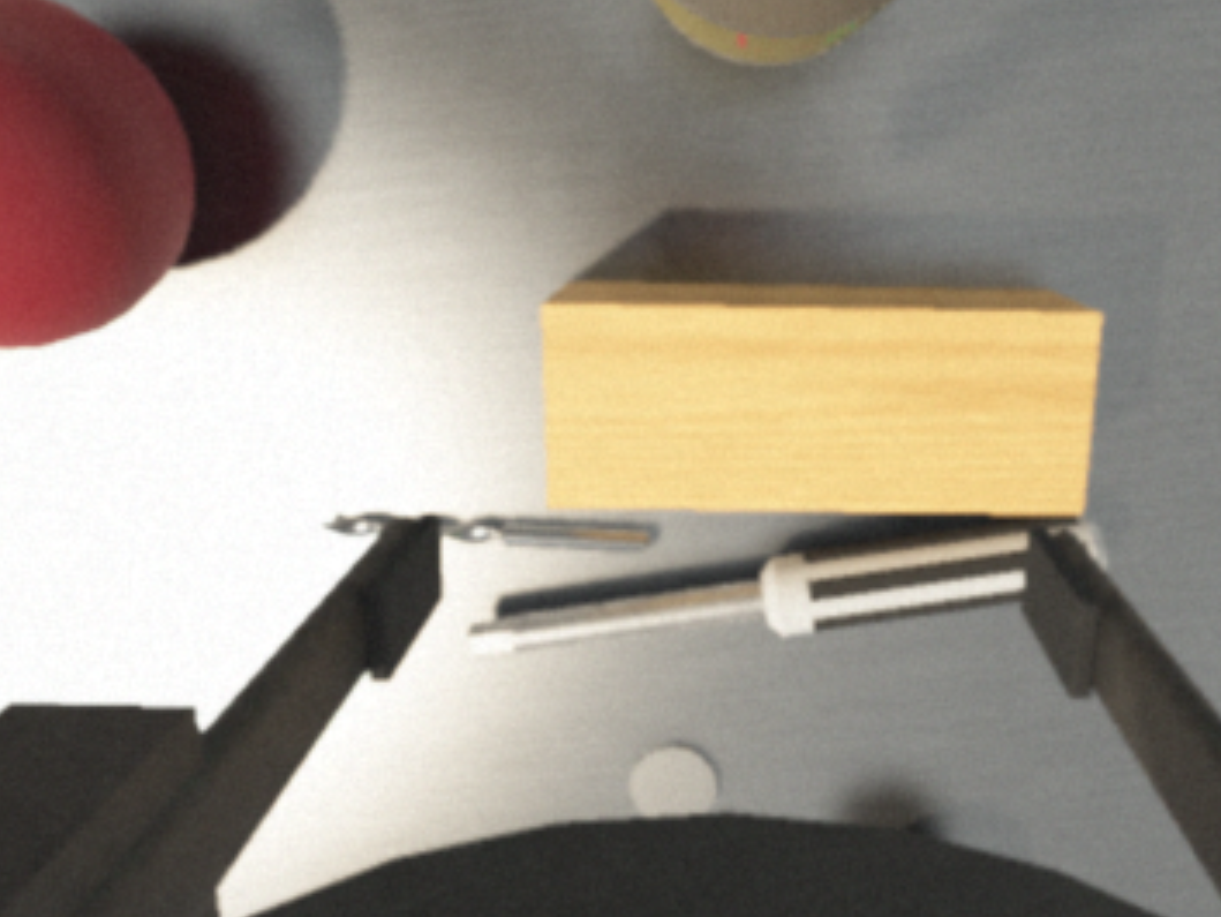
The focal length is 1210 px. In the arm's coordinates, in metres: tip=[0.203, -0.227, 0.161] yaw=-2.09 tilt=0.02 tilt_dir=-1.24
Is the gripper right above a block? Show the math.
Block: at (818, 399)
Going straight down, the gripper lands at: (733, 414)
Error right in the image ≈ 0.017 m
Error up in the image ≈ 0.004 m
Image right, in the arm's axes = (cos(yaw), sin(yaw)) = (cos(-2.09), sin(-2.09)) = (-0.496, -0.868)
Image up, in the arm's axes = (-sin(yaw), cos(yaw)) = (0.868, -0.496)
Move = error right × image right + error up × image up = 0.017 × (-0.496, -0.868) + 0.004 × (0.868, -0.496) = (-0.005, -0.017) m
Target = tip + move = (0.203, -0.227) + (-0.005, -0.017) = (0.198, -0.244) m
Length of the move = √((-0.005)² + (-0.017)²) = 0.018 m
Lined up (within 0.02 m)? 0.018 < 0.02, so yes
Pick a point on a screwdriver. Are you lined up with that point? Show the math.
Screwdriver: at (811, 589)
Going straight down, the gripper lands at: (733, 414)
Error right in the image ≈ 0.019 m
Error up in the image ≈ -0.043 m
Image right, in the arm's axes = (cos(yaw), sin(yaw)) = (cos(-2.09), sin(-2.09)) = (-0.496, -0.868)
Image up, in the arm's axes = (-sin(yaw), cos(yaw)) = (0.868, -0.496)
Move = error right × image right + error up × image up = 0.019 × (-0.496, -0.868) + (-0.043) × (0.868, -0.496) = (-0.047, 0.005) m
Target = tip + move = (0.203, -0.227) + (-0.047, 0.005) = (0.156, -0.222) m
Length of the move = √((-0.047)² + 0.005²) = 0.047 m
Lined up (within 0.02 m)? 0.047 ≥ 0.02, so no
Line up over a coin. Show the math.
Coin: at (672, 780)
Going straight down, the gripper lands at: (733, 414)
Error right in the image ≈ -0.012 m
Error up in the image ≈ -0.100 m
Image right, in the arm's axes = (cos(yaw), sin(yaw)) = (cos(-2.09), sin(-2.09)) = (-0.496, -0.868)
Image up, in the arm's axes = (-sin(yaw), cos(yaw)) = (0.868, -0.496)
Move = error right × image right + error up × image up = -0.012 × (-0.496, -0.868) + (-0.100) × (0.868, -0.496) = (-0.081, 0.060) m
Target = tip + move = (0.203, -0.227) + (-0.081, 0.060) = (0.122, -0.167) m
Length of the move = √((-0.081)² + 0.060²) = 0.101 m
Lined up to begin with (within 0.02 m)? 0.101 ≥ 0.02, so no
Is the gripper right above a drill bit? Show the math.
Drill bit: at (513, 534)
Going straight down, the gripper lands at: (733, 414)
Error right in the image ≈ -0.049 m
Error up in the image ≈ -0.036 m
Image right, in the arm's axes = (cos(yaw), sin(yaw)) = (cos(-2.09), sin(-2.09)) = (-0.496, -0.868)
Image up, in the arm's axes = (-sin(yaw), cos(yaw)) = (0.868, -0.496)
Move = error right × image right + error up × image up = -0.049 × (-0.496, -0.868) + (-0.036) × (0.868, -0.496) = (-0.007, 0.060) m
Target = tip + move = (0.203, -0.227) + (-0.007, 0.060) = (0.196, -0.167) m
Length of the move = √((-0.007)² + 0.060²) = 0.060 m
Lined up (within 0.02 m)? 0.060 ≥ 0.02, so no
